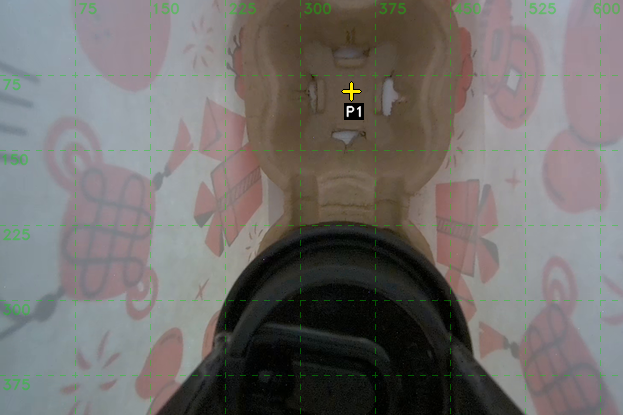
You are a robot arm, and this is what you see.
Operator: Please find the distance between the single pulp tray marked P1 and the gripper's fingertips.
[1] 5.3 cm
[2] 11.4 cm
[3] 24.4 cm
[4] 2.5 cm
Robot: 2
